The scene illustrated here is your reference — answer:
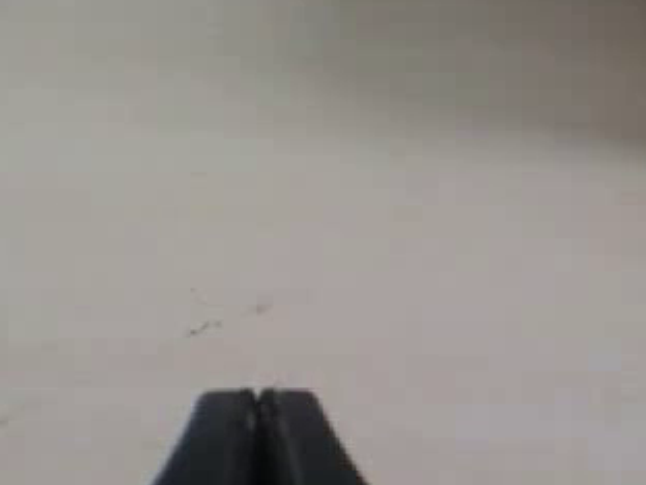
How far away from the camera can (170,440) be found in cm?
33.3

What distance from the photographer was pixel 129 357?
36.1 centimetres

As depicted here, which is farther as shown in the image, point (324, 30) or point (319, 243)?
point (324, 30)

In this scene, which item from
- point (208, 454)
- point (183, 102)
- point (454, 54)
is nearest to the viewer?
point (208, 454)

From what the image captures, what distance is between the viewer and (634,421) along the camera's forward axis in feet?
1.177

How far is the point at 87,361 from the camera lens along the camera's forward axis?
357mm

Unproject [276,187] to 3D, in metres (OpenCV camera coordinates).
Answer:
(-0.021, -0.024, 0.450)

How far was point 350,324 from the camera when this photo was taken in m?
0.384

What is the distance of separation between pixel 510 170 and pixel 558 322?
0.102 m

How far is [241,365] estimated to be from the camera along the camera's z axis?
36.2cm

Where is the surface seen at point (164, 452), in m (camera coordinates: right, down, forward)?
(-0.051, 0.068, 0.329)

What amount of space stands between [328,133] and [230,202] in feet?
0.244

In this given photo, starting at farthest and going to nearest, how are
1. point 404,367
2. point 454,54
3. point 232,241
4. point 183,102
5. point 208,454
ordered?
point 454,54 → point 183,102 → point 232,241 → point 404,367 → point 208,454

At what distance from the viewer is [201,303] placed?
0.386m

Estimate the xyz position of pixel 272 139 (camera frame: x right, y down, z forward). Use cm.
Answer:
(-2.4, -4.9, 48.1)

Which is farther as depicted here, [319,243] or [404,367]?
[319,243]

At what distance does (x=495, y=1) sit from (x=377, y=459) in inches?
14.56

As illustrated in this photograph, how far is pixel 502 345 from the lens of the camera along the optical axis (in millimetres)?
382

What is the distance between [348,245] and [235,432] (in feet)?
1.052

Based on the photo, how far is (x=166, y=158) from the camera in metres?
0.461

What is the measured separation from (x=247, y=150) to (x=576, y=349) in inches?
6.87

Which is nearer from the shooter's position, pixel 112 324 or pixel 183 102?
pixel 112 324

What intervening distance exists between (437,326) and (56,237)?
6.16 inches
